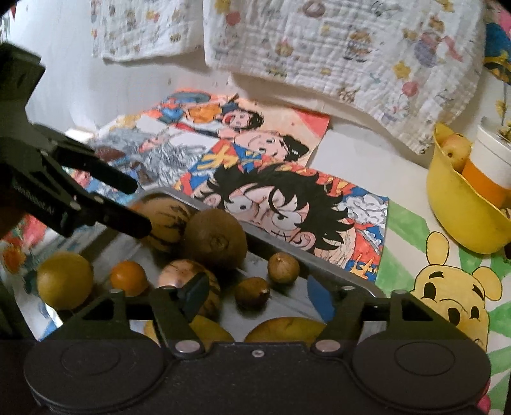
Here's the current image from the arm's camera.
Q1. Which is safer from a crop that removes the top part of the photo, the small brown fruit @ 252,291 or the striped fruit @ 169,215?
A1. the small brown fruit

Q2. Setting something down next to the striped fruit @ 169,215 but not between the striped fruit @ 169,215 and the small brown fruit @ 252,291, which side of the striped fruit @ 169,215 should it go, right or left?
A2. left

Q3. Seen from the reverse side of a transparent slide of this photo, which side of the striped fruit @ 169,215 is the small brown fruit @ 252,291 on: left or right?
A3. left

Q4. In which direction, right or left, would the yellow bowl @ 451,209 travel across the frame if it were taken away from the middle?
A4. right

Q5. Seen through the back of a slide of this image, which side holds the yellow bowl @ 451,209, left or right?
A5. left

